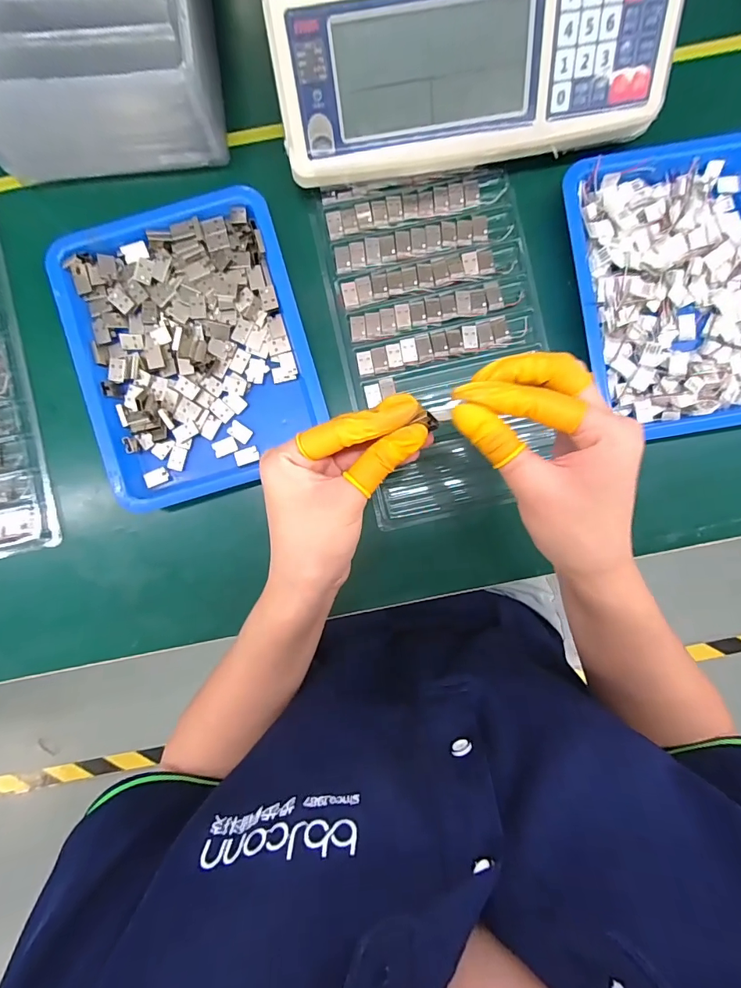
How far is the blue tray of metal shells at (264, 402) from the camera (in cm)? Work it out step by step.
Edge pixels: (148, 211), (230, 489)
Actual size ≈ 22.4 cm
Apparent size = √((230 − 148)² + (489 − 211)²) = 290 px
Focal length ≈ 440 px
Distance = focal length × actual size ÷ apparent size = 440 × 22.4 ÷ 290 = 34.0 cm
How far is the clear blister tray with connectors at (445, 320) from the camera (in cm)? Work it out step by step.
Edge pixels: (408, 182), (477, 507)
Actual size ≈ 26.7 cm
Apparent size = √((477 − 408)² + (507 − 182)²) = 332 px
Distance = focal length × actual size ÷ apparent size = 440 × 26.7 ÷ 332 = 35.4 cm
